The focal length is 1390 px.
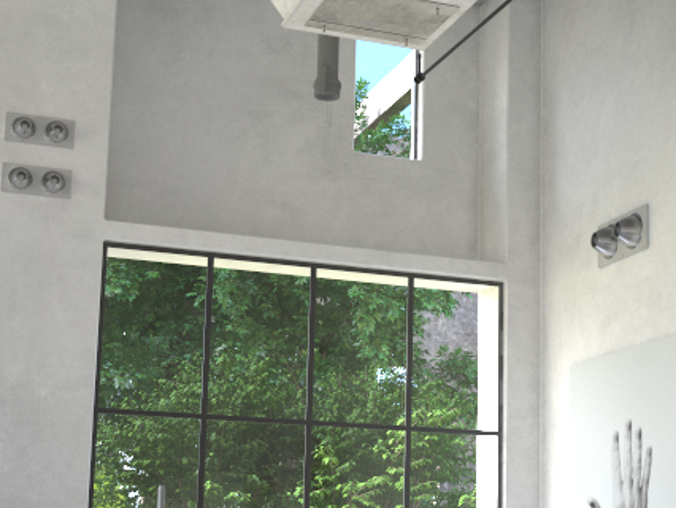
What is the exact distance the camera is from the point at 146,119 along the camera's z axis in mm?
15869

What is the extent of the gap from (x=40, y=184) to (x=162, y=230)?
1.31m

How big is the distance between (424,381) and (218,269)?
24.3 ft

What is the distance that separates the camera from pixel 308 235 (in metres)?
16.2

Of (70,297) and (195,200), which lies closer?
(70,297)

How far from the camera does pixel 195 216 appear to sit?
15.8 metres

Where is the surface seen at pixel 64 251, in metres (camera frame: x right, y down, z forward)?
(-2.77, -0.01, 14.46)

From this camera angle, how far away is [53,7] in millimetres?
14978

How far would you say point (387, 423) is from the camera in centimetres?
3624

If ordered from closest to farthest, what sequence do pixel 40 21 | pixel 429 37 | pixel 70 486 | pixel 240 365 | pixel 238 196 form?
pixel 429 37 < pixel 70 486 < pixel 40 21 < pixel 238 196 < pixel 240 365

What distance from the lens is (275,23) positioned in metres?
16.6

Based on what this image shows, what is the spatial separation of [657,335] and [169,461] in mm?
16686

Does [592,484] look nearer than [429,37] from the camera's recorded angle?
No

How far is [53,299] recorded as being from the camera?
14.3m

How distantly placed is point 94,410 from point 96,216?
6.55 feet

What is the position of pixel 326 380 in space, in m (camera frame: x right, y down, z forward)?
(-0.28, 3.10, 34.08)

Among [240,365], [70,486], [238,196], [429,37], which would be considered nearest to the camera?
[429,37]

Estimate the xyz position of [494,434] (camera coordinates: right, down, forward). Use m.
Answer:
(1.77, 2.04, 15.58)

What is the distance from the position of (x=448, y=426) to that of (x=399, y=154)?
8.53m

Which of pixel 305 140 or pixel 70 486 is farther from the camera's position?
pixel 305 140

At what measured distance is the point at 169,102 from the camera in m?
16.0

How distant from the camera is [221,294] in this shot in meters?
33.0

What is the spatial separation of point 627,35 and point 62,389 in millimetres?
6894
